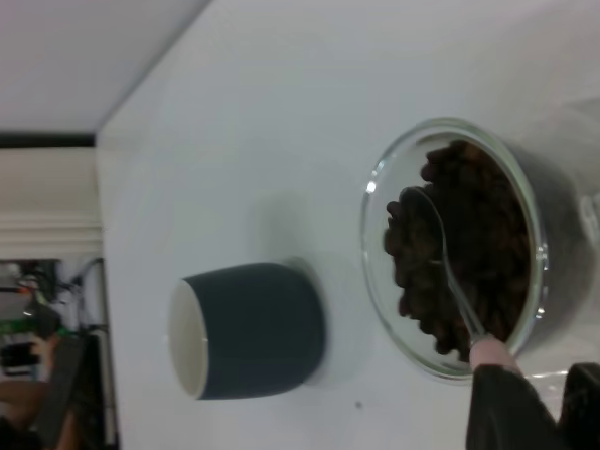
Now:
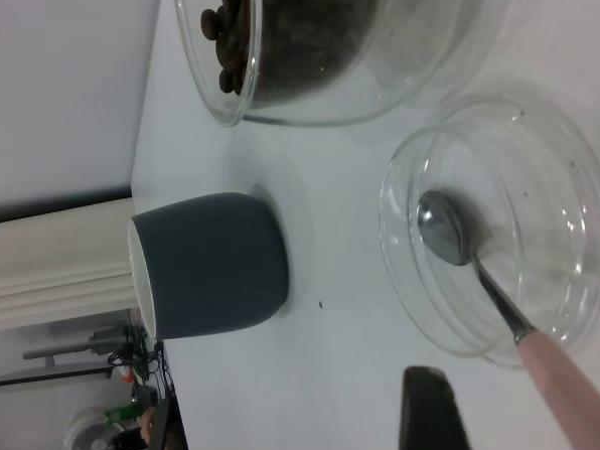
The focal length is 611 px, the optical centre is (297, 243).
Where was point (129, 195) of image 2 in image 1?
[90, 144]
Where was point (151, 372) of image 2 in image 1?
[60, 301]
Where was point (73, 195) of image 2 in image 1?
[32, 135]
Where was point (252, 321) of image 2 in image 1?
[279, 389]
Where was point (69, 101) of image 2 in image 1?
[69, 63]
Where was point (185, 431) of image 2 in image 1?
[117, 394]
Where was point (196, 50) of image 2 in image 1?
[376, 255]
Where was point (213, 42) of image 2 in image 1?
[395, 254]
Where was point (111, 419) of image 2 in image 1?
[2, 330]
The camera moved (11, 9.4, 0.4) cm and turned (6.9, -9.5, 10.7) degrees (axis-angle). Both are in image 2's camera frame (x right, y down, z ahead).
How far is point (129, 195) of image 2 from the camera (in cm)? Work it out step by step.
Match in image 1: (90, 144)
Lens distortion: small
Corrected for the turn = (90, 144) rotated by (-6.9, 9.5, -10.7) degrees = (192, 250)
Disparity in x = 192 − 129 = 63 px
Pixels from centre = 192 − 297 = -105 px
Depth = (focal length × move right − pixels from centre × move ahead) ÷ disparity = (611 × 11 − (-105) × 0.4) ÷ 63 = (6721 − (-42)) ÷ 63 = 6763 ÷ 63 = 107.3 cm
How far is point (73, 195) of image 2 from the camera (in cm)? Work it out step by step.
Match in image 1: (32, 135)
Lens distortion: small
Corrected for the turn = (32, 135) rotated by (-6.9, 9.5, -10.7) degrees = (139, 252)
Disparity in x = 139 − 73 = 66 px
Pixels from centre = 139 − 297 = -158 px
Depth = (focal length × move right − pixels from centre × move ahead) ÷ disparity = (611 × 11 − (-158) × 0.4) ÷ 66 = (6721 − (-63.2)) ÷ 66 = 6784.2 ÷ 66 = 102.8 cm
